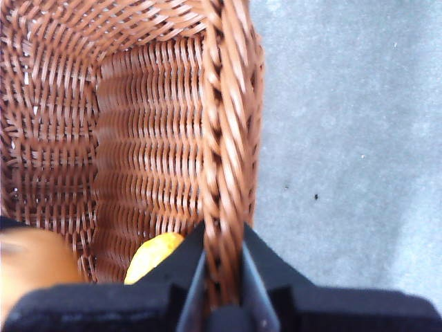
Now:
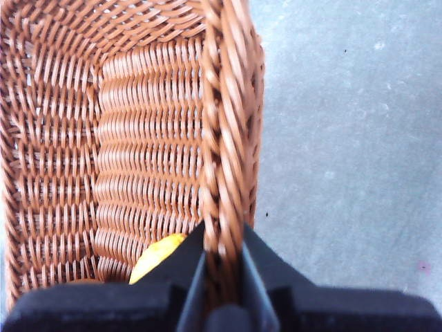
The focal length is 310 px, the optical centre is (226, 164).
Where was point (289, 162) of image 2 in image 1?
[347, 112]
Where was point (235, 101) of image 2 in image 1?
moved
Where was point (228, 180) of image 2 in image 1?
moved
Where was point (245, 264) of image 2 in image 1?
on the gripper
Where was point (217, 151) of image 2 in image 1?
moved
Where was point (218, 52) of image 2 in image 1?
moved
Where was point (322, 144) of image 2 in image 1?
[405, 76]
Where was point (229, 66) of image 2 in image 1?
moved
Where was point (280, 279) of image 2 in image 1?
on the gripper
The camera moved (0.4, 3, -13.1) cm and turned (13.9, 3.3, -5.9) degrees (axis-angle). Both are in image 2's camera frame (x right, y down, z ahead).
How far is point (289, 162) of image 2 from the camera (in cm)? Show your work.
Match in image 1: (347, 112)
Lens distortion: small
Corrected for the turn = (347, 112) rotated by (-13.9, -3.3, 5.9) degrees = (327, 199)
Parallax in x = 327 - 289 = 38 px
Pixels from centre = 327 - 226 = 101 px
Depth = (focal length · move right - pixels from centre · move ahead) / parallax = (310 · 0.4 - 101 · (-13.1)) / 38 = (124 - (-1323.1)) / 38 = 1447.1 / 38 = 38.1 cm
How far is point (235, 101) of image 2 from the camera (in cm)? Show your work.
Match in image 1: it moved, so can't triangulate
Depth ≈ 10.0 cm
